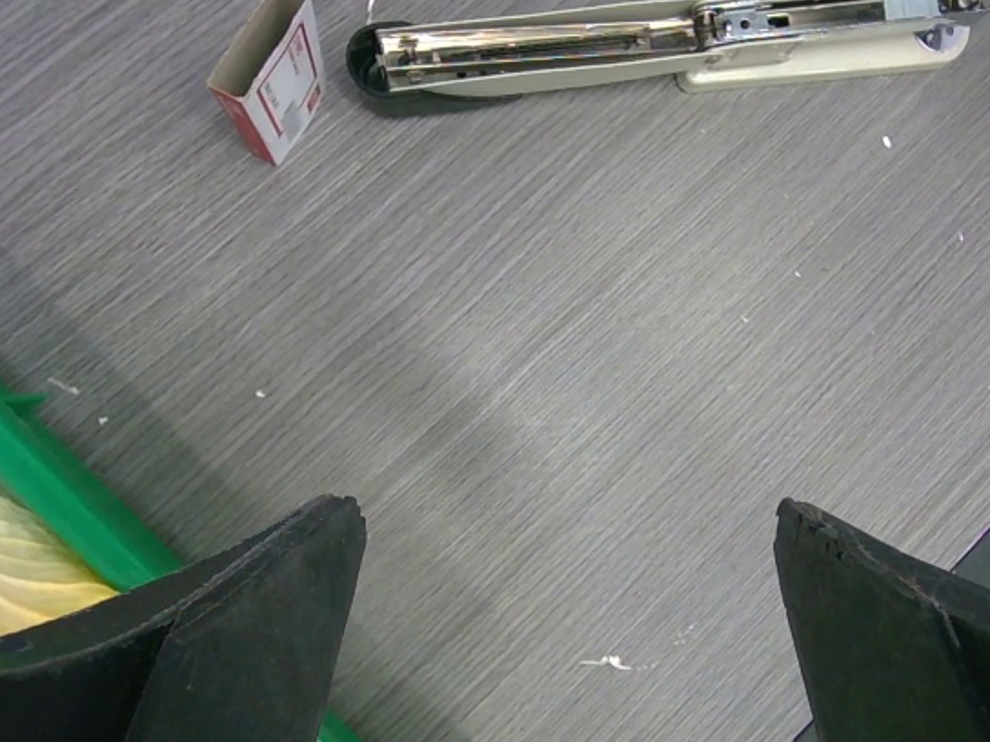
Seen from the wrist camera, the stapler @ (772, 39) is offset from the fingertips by 8.5 cm to the right.
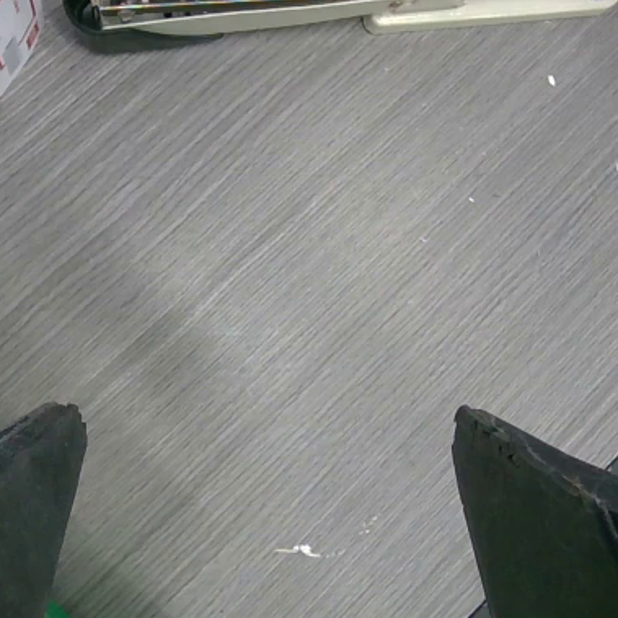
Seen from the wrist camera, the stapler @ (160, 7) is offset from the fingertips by 4.4 cm to the left.
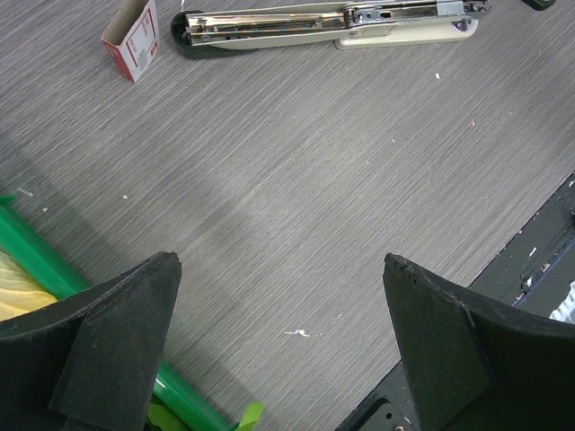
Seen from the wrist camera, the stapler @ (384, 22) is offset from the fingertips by 8.6 cm to the right.
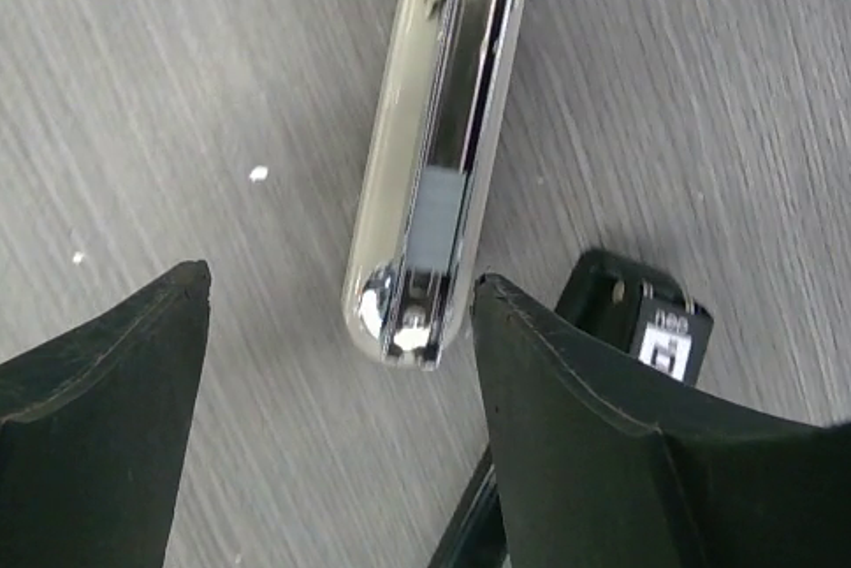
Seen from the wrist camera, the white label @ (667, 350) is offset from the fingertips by 8.5 cm to the right.
